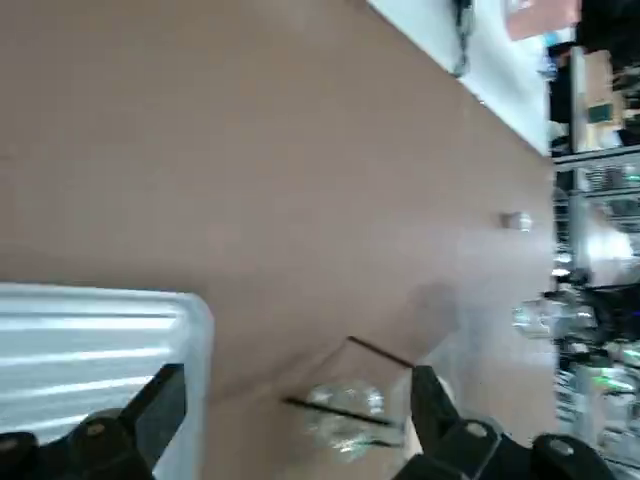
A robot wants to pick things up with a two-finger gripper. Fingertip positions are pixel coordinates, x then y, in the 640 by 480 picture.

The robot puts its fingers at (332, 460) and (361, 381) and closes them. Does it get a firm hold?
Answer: Yes

